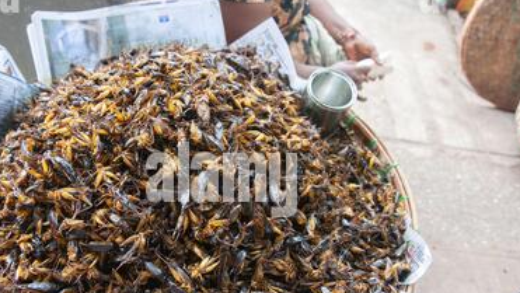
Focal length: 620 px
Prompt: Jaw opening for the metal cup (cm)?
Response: approx. 7.5 centimeters

